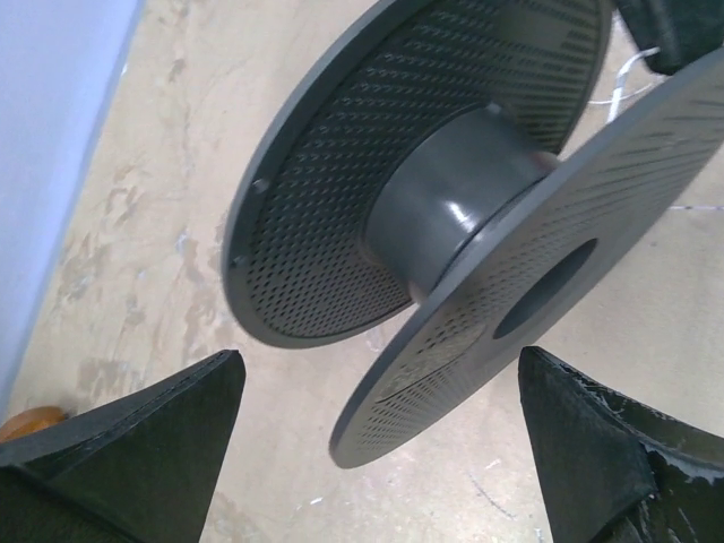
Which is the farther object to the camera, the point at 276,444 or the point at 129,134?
the point at 129,134

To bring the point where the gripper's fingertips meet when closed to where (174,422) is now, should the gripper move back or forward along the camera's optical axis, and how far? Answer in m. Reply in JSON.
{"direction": "back", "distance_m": 0.042}

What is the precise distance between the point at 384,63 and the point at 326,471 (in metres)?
0.271

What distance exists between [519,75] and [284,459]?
0.284 meters

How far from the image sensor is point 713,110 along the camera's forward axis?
0.408ft

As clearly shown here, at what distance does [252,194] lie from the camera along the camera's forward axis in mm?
126

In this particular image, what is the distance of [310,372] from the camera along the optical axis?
33.6 cm

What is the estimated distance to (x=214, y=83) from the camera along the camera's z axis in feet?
1.389

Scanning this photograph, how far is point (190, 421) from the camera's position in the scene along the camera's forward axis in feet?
0.373

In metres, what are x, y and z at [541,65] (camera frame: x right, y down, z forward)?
(0.057, -0.065, 0.149)

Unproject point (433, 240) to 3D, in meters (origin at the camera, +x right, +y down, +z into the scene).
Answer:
(0.022, -0.009, 0.144)

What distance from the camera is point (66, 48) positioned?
1.546ft

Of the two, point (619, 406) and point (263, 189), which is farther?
point (263, 189)

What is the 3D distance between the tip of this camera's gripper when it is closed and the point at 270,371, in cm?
21.8

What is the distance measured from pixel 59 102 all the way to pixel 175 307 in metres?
0.242

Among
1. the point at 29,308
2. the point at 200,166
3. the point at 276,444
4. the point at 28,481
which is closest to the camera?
the point at 28,481

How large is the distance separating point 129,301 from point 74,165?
16.7cm

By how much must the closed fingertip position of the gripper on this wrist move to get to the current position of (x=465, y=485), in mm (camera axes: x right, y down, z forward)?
(55, 99, 130)

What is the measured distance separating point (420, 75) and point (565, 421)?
92mm

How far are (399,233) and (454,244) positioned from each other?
0.064 ft

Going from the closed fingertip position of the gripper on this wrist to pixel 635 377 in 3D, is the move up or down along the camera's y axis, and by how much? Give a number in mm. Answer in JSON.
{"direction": "down", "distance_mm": 31}

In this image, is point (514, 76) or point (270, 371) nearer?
point (514, 76)

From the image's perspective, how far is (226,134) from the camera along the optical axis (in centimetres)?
40.7

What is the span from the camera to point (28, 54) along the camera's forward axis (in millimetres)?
449

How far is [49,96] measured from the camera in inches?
18.48

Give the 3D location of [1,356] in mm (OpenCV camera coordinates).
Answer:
(-340, 81, 488)

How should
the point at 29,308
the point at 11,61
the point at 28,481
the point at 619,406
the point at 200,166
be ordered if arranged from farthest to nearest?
the point at 29,308 > the point at 11,61 > the point at 200,166 > the point at 619,406 > the point at 28,481
